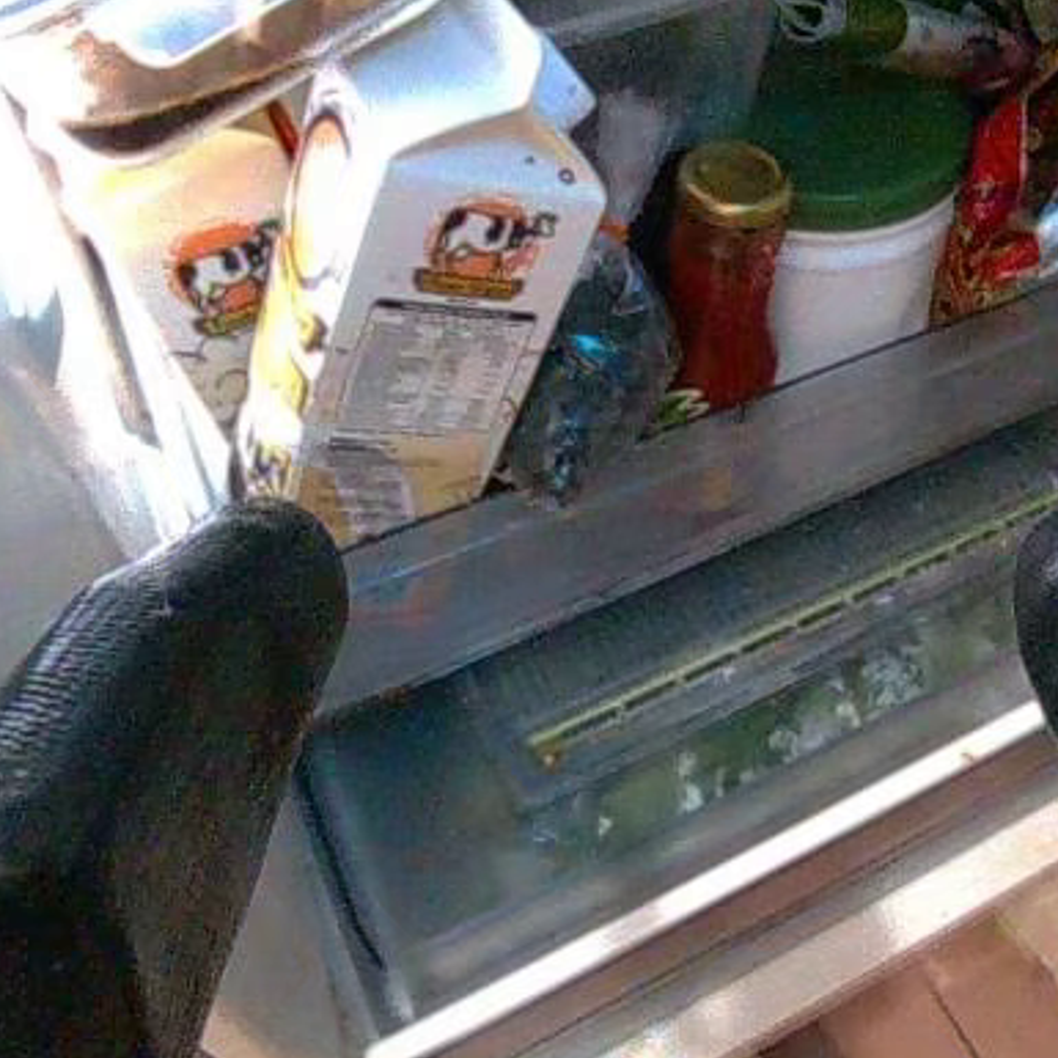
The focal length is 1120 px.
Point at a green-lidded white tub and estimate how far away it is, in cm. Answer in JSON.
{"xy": [878, 210], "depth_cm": 39.8}
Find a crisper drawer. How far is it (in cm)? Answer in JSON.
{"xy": [765, 677], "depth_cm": 47.8}
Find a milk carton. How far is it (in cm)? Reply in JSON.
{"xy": [421, 262], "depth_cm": 30.7}
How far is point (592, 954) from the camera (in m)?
0.411
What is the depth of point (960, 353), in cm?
45.6
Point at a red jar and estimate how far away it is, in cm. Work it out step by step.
Position in the image: (724, 262)
Opposite edges: (712, 408), (735, 142)
Apparent size = sqrt((735 - 712)^2 + (408 - 142)^2) = 267 px
Physical size ≈ 9.7 cm
Depth = focal length * physical size / apparent size = 1120 * 9.7 / 267 = 40.7 cm
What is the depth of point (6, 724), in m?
0.064
